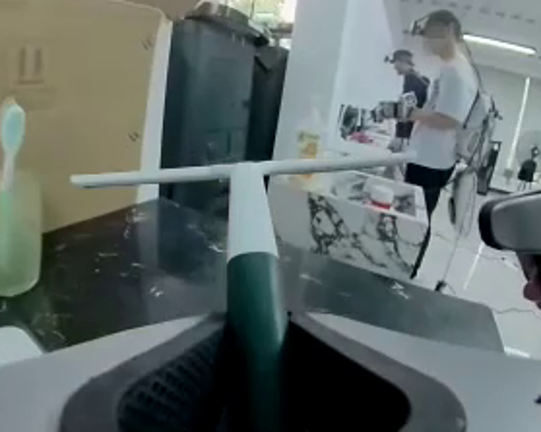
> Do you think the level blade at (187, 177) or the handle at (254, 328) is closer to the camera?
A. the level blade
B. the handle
B.
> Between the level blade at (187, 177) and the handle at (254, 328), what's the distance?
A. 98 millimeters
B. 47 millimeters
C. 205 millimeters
A.
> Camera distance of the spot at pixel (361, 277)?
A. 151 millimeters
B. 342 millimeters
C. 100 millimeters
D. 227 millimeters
B.
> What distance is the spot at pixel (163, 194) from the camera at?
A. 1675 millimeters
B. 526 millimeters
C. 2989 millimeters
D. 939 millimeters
D.
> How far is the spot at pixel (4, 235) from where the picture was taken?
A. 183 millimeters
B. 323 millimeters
A.
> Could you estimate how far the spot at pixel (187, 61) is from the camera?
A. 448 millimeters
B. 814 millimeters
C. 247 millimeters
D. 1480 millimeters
B.
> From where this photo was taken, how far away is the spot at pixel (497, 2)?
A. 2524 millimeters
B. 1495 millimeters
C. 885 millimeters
A.
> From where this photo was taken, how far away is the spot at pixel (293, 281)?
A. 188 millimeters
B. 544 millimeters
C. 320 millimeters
C.
